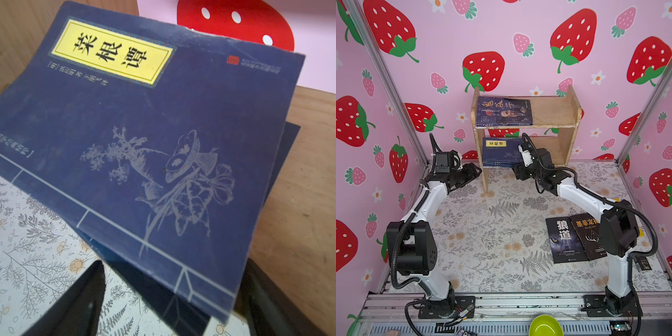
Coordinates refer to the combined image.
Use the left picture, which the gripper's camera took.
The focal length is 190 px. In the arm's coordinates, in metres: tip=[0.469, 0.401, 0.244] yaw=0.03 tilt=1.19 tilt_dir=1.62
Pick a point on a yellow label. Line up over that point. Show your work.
Yellow label: pixel (113, 52)
Going straight down, the gripper lands at: (173, 272)
Gap right in the image ≈ -0.039 m
Gap up in the image ≈ 0.117 m
Image right, in the arm's axes = (cos(yaw), sin(yaw)) = (cos(0.03), sin(0.03)) = (1.000, 0.030)
Image up, in the arm's axes = (-sin(yaw), cos(yaw)) = (-0.030, 1.000)
Move = gap right * image right + gap up * image up = -0.039 * (1.000, 0.030) + 0.117 * (-0.030, 1.000) = (-0.043, 0.116) m
Target = tip + move = (0.469, 0.401) + (-0.043, 0.116) = (0.426, 0.517) m
Length of the move = sqrt((-0.043)^2 + 0.116^2) = 0.124 m
Lined up already (within 0.02 m)? 0.124 >= 0.02, so no
